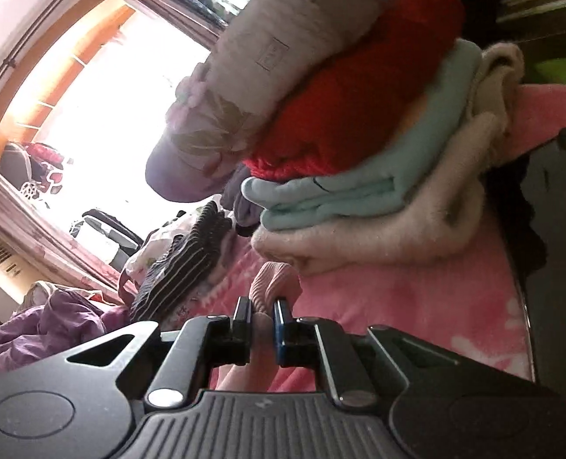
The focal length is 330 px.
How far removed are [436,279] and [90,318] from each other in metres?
0.914

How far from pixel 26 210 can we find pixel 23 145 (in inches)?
34.55

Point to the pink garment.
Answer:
(272,279)

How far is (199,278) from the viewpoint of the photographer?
1.349ft

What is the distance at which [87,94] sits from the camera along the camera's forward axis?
9.400 feet

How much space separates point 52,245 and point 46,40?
158.3 centimetres

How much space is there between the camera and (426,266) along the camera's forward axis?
6.63 inches

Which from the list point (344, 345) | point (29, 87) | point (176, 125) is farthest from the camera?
point (29, 87)

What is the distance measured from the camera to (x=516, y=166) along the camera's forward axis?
152 millimetres

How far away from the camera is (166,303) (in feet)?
1.378

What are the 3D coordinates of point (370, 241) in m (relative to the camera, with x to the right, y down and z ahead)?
(0.045, 0.006, 0.163)

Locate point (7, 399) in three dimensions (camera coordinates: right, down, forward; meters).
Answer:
(-0.051, 0.032, 0.038)

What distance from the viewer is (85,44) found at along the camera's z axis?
2430 mm

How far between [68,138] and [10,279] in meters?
1.911

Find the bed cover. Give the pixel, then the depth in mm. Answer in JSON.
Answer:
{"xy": [406, 304], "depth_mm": 164}

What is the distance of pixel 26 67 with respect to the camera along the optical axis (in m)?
1.657

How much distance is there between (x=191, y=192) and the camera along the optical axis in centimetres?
19.6

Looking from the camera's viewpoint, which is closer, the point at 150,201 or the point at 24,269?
the point at 24,269

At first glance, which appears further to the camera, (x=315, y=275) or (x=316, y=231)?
(x=315, y=275)
